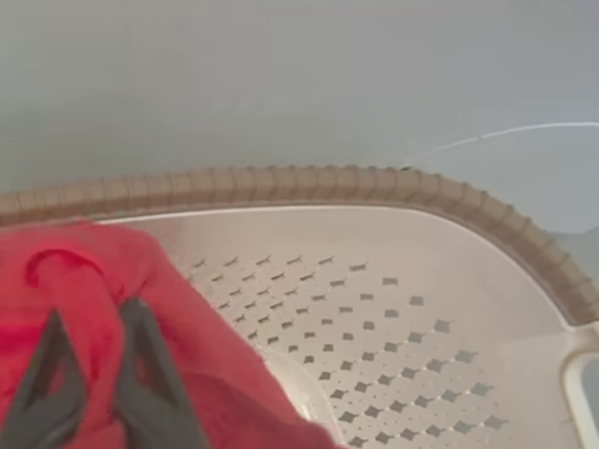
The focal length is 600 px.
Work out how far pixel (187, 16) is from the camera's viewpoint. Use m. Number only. 0.175
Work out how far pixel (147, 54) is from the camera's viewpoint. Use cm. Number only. 18.6
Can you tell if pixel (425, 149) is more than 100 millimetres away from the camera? yes
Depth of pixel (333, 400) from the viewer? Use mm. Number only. 319
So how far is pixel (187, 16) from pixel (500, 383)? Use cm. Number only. 17.3
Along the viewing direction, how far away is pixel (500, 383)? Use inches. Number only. 9.7
